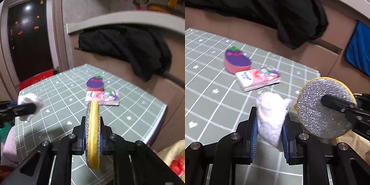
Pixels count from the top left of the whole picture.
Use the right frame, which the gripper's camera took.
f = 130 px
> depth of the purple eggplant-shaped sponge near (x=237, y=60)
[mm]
About 342 mm.
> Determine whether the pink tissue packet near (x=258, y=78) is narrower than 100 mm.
Yep.
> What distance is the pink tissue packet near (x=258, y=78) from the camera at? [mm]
About 316 mm.
